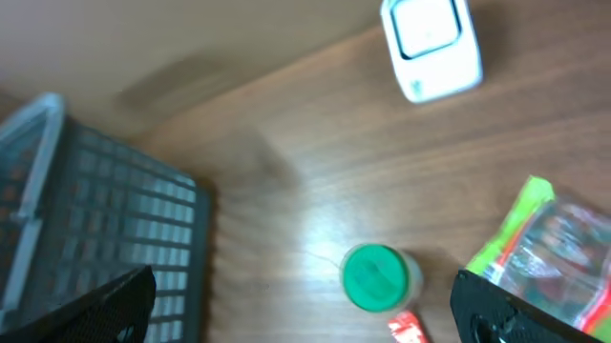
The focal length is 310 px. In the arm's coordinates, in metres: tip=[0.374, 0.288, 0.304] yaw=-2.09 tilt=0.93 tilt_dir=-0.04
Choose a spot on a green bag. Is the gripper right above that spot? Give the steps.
Green bag: at (544, 237)
Spot straight below the gripper: (451, 287)
Error right in the picture ≈ 0.092 m
Error up in the picture ≈ 0.043 m
Picture right, in the arm's axes = (cos(yaw), sin(yaw)) = (cos(-2.09), sin(-2.09)) = (-0.496, -0.868)
Picture up, in the arm's axes = (-sin(yaw), cos(yaw)) = (0.868, -0.496)
Move = error right × picture right + error up × picture up = 0.092 × (-0.496, -0.868) + 0.043 × (0.868, -0.496) = (-0.008, -0.101) m
New position = tip + move = (0.374, 0.288) + (-0.008, -0.101) = (0.366, 0.187) m
Length of the move = √((-0.008)² + (-0.101)²) = 0.101 m
Lined up (within 0.02 m)? 0.101 ≥ 0.02, so no
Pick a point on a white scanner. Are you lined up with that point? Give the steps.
White scanner: at (431, 47)
Spot straight below the gripper: (451, 287)
Error right in the picture ≈ 0.030 m, after correcting for the viewing angle (in raw pixels, the point is left of the landing spot)
Error up in the picture ≈ 0.268 m
Picture right, in the arm's axes = (cos(yaw), sin(yaw)) = (cos(-2.09), sin(-2.09)) = (-0.496, -0.868)
Picture up, in the arm's axes = (-sin(yaw), cos(yaw)) = (0.868, -0.496)
Move = error right × picture right + error up × picture up = 0.030 × (-0.496, -0.868) + 0.268 × (0.868, -0.496) = (0.218, -0.159) m
New position = tip + move = (0.374, 0.288) + (0.218, -0.159) = (0.592, 0.129) m
Length of the move = √(0.218² + (-0.159)²) = 0.270 m
Lined up (within 0.02 m)? 0.270 ≥ 0.02, so no
